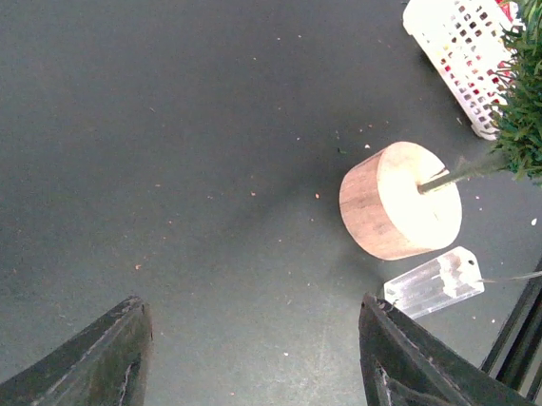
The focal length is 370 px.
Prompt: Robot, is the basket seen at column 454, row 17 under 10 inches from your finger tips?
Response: no

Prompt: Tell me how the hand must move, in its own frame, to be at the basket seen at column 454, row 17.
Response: right 8.4 inches / up 2.6 inches / forward 15.0 inches

